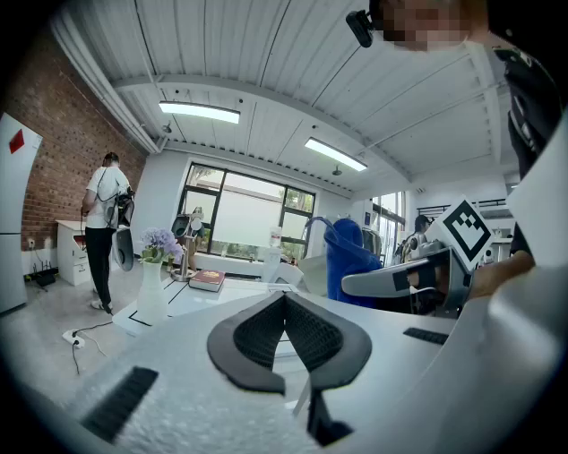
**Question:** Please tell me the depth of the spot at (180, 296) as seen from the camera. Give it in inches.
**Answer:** 18.6 inches

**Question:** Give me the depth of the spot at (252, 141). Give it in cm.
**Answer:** 239.7 centimeters

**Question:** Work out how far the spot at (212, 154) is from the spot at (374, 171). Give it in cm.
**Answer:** 365.7 centimeters

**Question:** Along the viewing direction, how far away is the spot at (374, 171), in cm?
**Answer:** 257.2 centimeters

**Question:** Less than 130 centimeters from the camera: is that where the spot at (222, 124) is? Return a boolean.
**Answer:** false

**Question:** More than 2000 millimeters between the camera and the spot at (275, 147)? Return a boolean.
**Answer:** true

